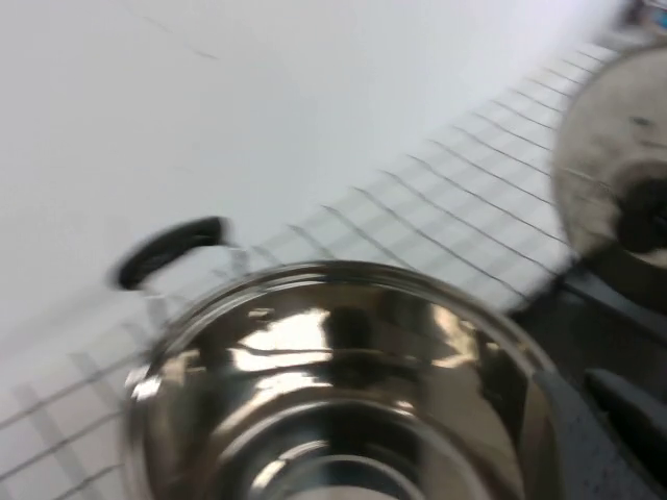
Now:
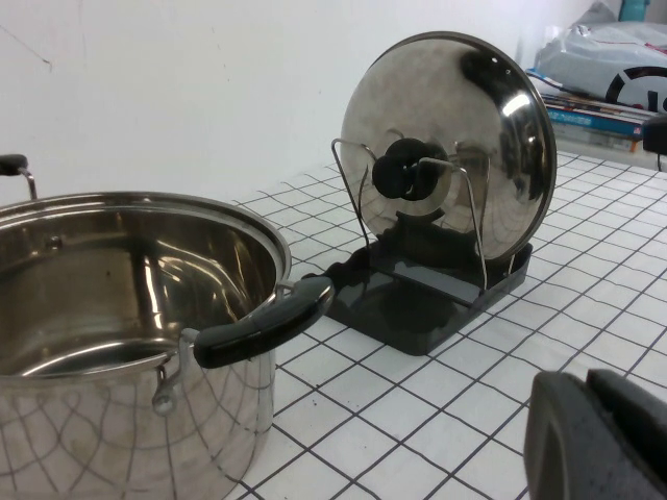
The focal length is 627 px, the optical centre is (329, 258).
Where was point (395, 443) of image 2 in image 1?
out of view
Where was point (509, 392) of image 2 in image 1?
out of view
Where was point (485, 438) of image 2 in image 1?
out of view
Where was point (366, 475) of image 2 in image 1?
out of view
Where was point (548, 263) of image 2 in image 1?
out of view
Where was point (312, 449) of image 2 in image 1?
out of view
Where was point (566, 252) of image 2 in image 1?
out of view
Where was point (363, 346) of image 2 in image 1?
hidden
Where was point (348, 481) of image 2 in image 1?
out of view
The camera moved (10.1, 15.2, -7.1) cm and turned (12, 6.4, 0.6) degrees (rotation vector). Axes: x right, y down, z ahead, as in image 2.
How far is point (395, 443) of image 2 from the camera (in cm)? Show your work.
Same point in image 1: out of view, so can't triangulate
Depth by eye ≈ 42.3 cm
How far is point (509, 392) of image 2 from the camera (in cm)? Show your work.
Same point in image 1: out of view, so can't triangulate
Depth by eye ≈ 48.2 cm
